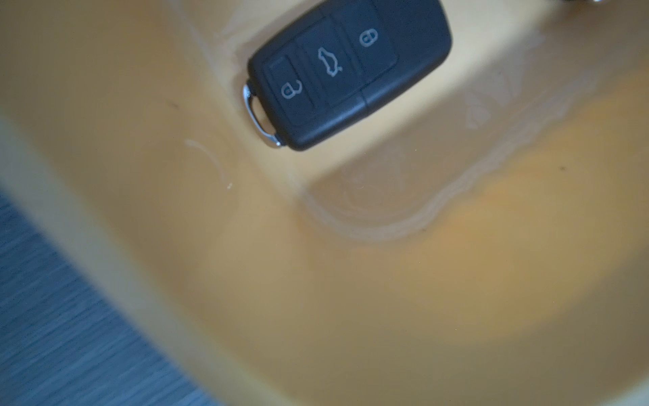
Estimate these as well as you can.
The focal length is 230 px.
<question>Looking at this photo, would you say the three-button key at pixel (348, 70) is nearer to the camera than pixel (79, 330)?
Options: No | Yes</question>
<answer>Yes</answer>
<question>In this picture, how far from the camera is pixel (68, 278)?
Options: 13.0 cm | 5.9 cm | 8.8 cm | 4.0 cm</question>
<answer>8.8 cm</answer>
<question>How far back from the lens is pixel (420, 71)?
Options: 4.0 cm | 12.9 cm | 7.2 cm</question>
<answer>7.2 cm</answer>
